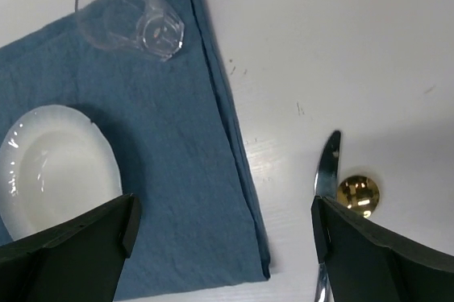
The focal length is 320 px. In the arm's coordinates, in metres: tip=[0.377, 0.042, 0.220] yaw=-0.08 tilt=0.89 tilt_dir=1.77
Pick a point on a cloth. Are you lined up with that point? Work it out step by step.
Cloth: pixel (166, 116)
Where the gripper would land, going straight down: (295, 175)
Error right in the image ≈ -0.150 m
Error up in the image ≈ 0.068 m
Image right, in the arm's axes = (cos(yaw), sin(yaw)) = (cos(-0.08), sin(-0.08)) = (0.997, -0.080)
Image up, in the arm's axes = (-sin(yaw), cos(yaw)) = (0.080, 0.997)
Move = error right · image right + error up · image up = -0.150 · (0.997, -0.080) + 0.068 · (0.080, 0.997) = (-0.144, 0.080) m
New position = tip + move = (0.377, 0.042) + (-0.144, 0.080) = (0.233, 0.122) m
Distance to move = √((-0.144)² + 0.080²) = 0.165 m
Lined up (within 0.02 m)? 0.165 ≥ 0.02, so no
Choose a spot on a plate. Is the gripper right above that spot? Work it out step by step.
Plate: pixel (56, 170)
Where the gripper would land, going straight down: (295, 175)
Error right in the image ≈ -0.319 m
Error up in the image ≈ 0.002 m
Image right, in the arm's axes = (cos(yaw), sin(yaw)) = (cos(-0.08), sin(-0.08)) = (0.997, -0.080)
Image up, in the arm's axes = (-sin(yaw), cos(yaw)) = (0.080, 0.997)
Move = error right · image right + error up · image up = -0.319 · (0.997, -0.080) + 0.002 · (0.080, 0.997) = (-0.318, 0.028) m
New position = tip + move = (0.377, 0.042) + (-0.318, 0.028) = (0.059, 0.070) m
Distance to move = √((-0.318)² + 0.028²) = 0.319 m
Lined up (within 0.02 m)? 0.319 ≥ 0.02, so no
